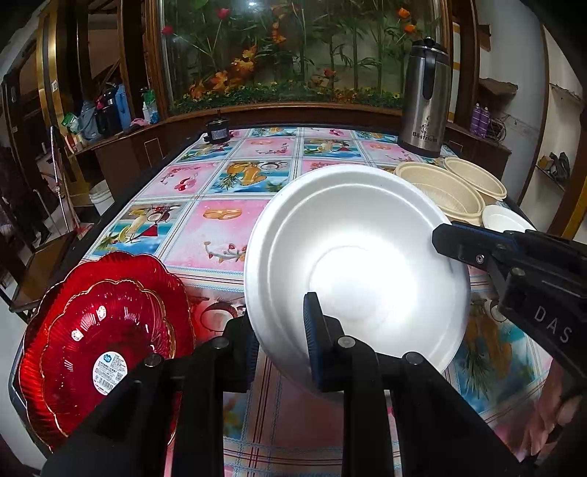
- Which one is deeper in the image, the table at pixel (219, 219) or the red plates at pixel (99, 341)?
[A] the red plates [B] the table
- [B] the table
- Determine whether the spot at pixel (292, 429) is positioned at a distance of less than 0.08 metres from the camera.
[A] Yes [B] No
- [B] No
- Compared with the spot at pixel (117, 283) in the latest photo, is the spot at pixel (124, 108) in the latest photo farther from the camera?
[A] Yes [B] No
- [A] Yes
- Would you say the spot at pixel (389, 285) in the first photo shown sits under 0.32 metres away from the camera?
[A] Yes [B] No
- [A] Yes
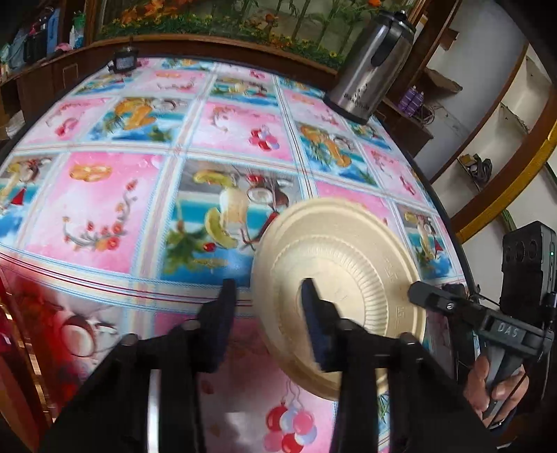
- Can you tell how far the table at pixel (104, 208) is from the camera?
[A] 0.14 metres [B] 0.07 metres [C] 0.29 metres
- [A] 0.14 metres
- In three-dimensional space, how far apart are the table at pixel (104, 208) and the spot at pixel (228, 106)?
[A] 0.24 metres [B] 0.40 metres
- [A] 0.24 metres
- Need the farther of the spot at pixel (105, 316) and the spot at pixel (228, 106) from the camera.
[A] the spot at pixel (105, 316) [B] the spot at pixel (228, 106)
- [B] the spot at pixel (228, 106)
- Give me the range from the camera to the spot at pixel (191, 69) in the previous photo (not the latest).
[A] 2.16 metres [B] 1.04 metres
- [B] 1.04 metres
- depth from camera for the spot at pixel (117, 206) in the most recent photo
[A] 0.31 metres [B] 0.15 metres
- [B] 0.15 metres
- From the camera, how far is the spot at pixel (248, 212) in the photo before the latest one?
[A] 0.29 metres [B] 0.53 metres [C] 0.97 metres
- [A] 0.29 metres
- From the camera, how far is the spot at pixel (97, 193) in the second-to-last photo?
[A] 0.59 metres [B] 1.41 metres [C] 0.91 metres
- [B] 1.41 metres
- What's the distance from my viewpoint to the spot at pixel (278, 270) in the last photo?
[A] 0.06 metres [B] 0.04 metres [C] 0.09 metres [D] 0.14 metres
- [D] 0.14 metres
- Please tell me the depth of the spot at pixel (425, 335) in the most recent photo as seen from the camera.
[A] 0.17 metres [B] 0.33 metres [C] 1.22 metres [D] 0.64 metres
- [A] 0.17 metres
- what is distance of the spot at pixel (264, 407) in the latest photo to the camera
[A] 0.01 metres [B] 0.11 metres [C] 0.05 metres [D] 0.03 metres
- [B] 0.11 metres
